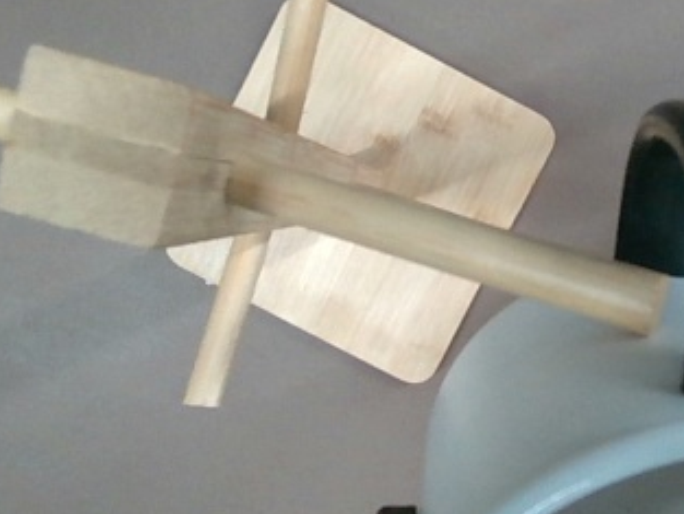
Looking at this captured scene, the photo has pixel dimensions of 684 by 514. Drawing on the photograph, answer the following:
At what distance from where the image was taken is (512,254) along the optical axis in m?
0.136

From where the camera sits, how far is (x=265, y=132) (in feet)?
0.545

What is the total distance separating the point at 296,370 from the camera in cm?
48.1

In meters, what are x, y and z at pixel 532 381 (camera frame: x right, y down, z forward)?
(0.032, 0.021, 0.138)

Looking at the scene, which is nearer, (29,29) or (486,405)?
(486,405)

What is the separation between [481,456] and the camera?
5.00 inches

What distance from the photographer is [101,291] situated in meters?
0.494

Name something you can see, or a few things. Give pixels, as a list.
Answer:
- rack [320, 169]

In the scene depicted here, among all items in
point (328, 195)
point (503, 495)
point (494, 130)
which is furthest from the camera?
point (494, 130)

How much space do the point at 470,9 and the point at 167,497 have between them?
319 millimetres

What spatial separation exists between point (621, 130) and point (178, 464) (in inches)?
12.17

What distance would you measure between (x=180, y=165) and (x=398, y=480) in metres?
0.376

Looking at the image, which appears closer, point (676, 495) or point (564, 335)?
point (564, 335)

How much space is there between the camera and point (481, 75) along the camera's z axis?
456mm

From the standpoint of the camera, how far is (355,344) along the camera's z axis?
1.521ft

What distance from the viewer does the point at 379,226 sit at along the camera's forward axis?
5.82 inches

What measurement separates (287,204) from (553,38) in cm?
33.9

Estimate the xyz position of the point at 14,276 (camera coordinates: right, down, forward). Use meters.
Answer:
(-0.178, 0.011, 0.500)
